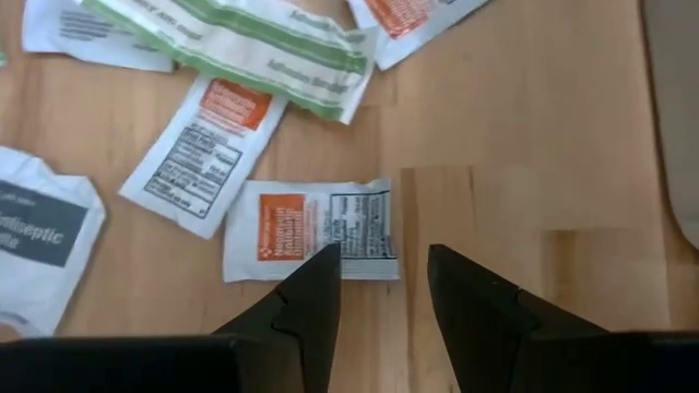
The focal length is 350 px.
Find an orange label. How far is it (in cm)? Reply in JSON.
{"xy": [280, 236], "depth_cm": 11.3}
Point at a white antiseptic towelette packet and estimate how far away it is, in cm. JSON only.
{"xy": [192, 170], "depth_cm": 11.3}
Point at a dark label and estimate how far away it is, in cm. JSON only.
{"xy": [42, 219], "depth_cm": 11.0}
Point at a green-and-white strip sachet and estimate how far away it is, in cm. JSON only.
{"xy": [270, 47], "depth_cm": 11.6}
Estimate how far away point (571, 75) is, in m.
0.124
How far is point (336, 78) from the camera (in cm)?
11.4
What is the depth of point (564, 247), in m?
0.119
